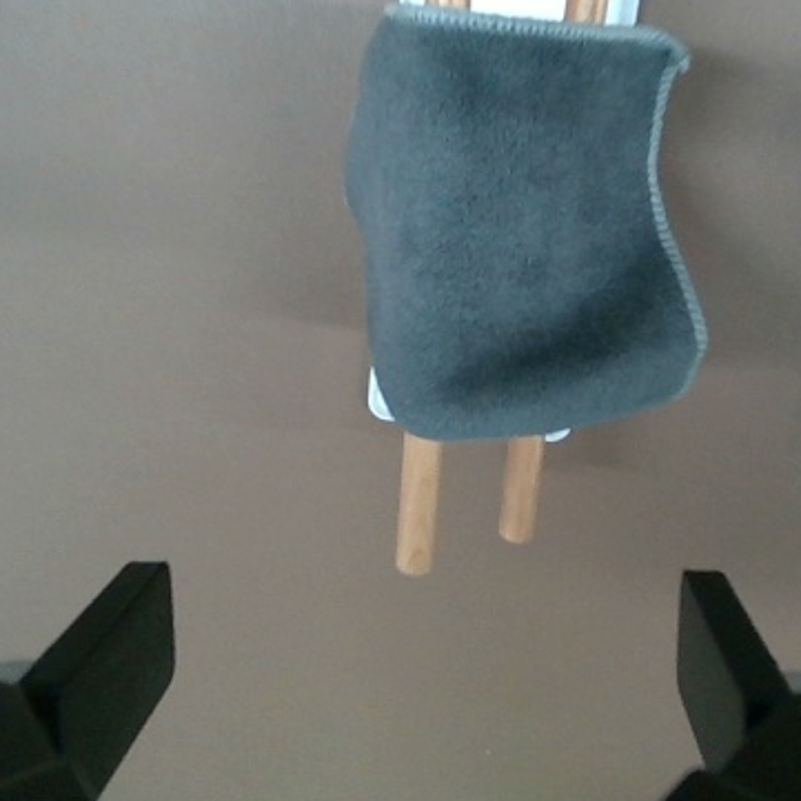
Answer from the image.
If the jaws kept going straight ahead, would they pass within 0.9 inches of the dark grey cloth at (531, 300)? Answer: nope
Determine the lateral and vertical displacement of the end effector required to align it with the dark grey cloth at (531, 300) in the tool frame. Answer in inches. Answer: right: 1.1 inches / up: 1.7 inches
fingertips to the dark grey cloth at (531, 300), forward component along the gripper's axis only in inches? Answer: about 6.0 inches
